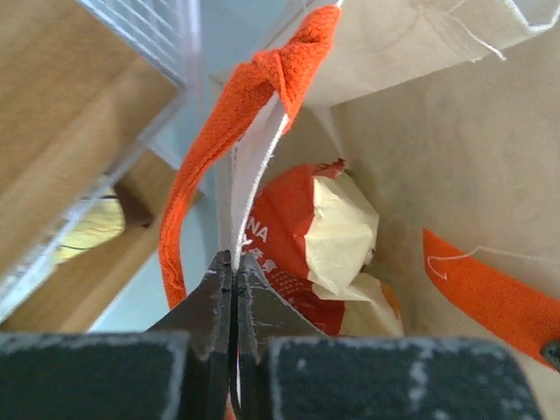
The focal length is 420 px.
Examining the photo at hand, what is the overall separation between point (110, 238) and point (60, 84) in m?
0.226

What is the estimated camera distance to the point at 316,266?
247mm

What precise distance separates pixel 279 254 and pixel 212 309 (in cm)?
16.9

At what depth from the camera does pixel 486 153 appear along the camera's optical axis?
24.5 cm

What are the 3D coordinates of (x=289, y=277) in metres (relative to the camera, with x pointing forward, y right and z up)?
(0.263, 0.006, -0.042)

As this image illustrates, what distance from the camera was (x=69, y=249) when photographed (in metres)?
0.340

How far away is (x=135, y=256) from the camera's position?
394 mm

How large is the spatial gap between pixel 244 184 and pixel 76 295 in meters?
0.323

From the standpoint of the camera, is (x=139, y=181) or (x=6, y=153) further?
(x=139, y=181)

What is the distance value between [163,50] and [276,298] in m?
0.126

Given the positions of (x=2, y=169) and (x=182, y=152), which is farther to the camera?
(x=182, y=152)

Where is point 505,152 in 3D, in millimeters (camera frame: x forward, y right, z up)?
(234, 120, 31)

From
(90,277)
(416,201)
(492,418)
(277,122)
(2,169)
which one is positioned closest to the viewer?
(492,418)

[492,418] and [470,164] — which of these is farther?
[470,164]

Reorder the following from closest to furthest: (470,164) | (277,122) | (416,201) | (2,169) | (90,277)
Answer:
(277,122), (2,169), (470,164), (416,201), (90,277)

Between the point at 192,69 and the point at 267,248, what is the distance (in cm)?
12.4

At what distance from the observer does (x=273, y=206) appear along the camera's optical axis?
0.264 meters

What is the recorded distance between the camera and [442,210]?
0.283m

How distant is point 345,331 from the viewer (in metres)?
0.299

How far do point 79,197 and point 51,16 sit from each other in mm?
80

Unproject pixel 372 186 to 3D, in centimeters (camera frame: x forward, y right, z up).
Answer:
(33.1, 7.1, 1.8)

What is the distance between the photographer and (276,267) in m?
0.264

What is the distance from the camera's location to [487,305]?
25.5 cm
